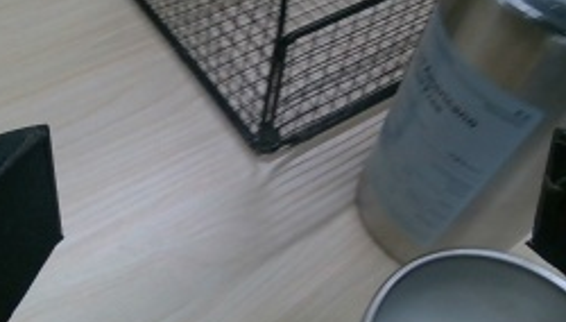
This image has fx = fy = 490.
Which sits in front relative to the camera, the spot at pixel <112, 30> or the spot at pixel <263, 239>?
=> the spot at pixel <263, 239>
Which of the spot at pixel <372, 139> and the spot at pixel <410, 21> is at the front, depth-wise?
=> the spot at pixel <372, 139>
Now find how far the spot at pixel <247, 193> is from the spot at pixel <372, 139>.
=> 9.0 cm
